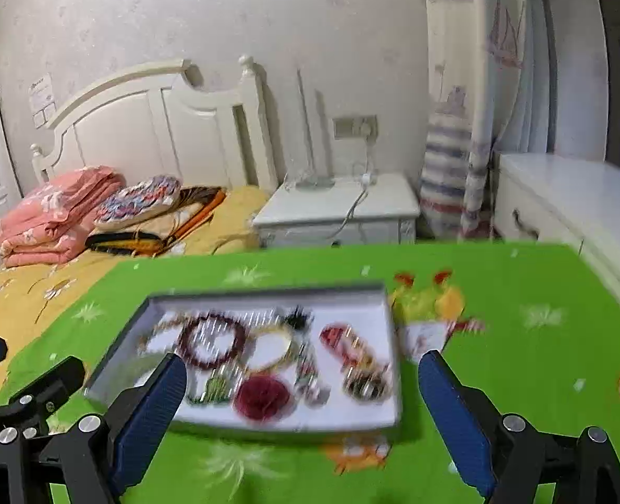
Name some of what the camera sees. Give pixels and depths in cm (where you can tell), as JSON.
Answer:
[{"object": "white cabinet", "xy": [616, 219]}, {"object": "green cloth", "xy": [537, 371], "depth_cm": 22.8}]

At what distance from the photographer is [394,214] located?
94.9cm

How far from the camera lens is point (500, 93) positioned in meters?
0.601

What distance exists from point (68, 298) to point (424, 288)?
97.8cm

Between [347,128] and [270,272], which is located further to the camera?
[347,128]

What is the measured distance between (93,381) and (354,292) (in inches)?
11.53

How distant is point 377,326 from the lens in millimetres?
316

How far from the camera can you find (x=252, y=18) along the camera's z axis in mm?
1045

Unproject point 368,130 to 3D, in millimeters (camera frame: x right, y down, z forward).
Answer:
(233, -488, 1220)

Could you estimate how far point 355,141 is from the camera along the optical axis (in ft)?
4.108

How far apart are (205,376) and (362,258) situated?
0.847 feet

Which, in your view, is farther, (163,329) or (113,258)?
(113,258)

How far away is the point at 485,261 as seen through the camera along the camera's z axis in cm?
39.3

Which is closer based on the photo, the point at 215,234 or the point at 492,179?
the point at 492,179

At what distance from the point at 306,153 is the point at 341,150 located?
143 millimetres

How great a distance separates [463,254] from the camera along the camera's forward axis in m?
0.414

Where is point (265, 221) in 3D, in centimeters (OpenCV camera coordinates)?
(-14.2, -10.0, 102.8)

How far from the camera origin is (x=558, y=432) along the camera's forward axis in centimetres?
16.9
